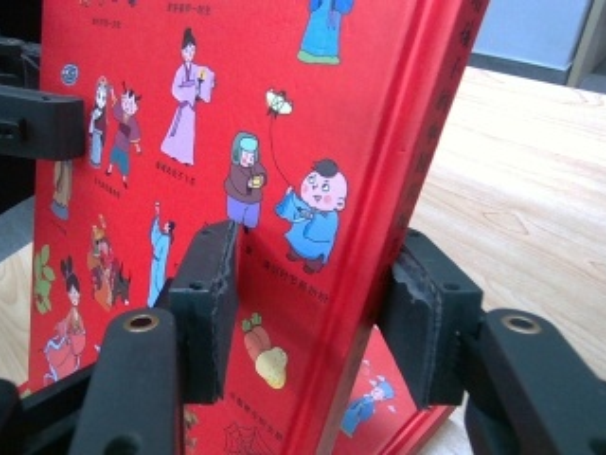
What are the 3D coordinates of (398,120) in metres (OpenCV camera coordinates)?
(0.016, -0.018, 0.070)

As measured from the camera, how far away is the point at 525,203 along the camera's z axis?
0.304 meters

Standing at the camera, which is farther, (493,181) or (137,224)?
(493,181)

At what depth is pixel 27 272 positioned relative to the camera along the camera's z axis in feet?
1.073

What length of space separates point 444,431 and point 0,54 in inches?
10.85

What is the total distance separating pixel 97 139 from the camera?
0.477 ft

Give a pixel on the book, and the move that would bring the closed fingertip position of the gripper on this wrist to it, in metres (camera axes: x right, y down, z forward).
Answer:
(250,93), offset (-0.011, -0.035, -0.025)

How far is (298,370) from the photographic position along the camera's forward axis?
0.290ft

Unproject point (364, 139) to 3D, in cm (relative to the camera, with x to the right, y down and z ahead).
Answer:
(1.1, -1.5, 7.3)

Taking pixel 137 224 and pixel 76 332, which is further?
pixel 76 332

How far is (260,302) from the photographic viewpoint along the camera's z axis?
9.3cm

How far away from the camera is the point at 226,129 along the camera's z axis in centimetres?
9.3

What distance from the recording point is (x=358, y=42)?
0.071 m

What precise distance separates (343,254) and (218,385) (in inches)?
1.27

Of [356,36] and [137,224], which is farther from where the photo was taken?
[137,224]

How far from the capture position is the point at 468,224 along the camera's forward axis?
298 millimetres

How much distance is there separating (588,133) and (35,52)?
0.388 m

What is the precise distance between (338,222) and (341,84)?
0.025m
